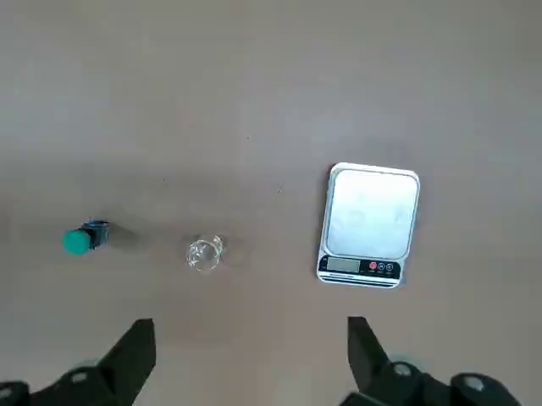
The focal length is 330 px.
Is the scale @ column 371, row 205 still farther away than 0.7m along the line the tool tip is pointing? Write 1 for yes and 0 for no.
0

how much further forward from the fingertips to the green button
[metres] Round it.
0.32m

Could you tell me how far to the left or right the scale is from the fingers, in metres? Round it.
right 0.17m

Robot, how far up or down in your own frame do you need to shift to line up with the scale, in metres? Round it.
up 0.01m

Lateral shift needed to align the end effector with the green button, in metres? Round it.
left 0.28m

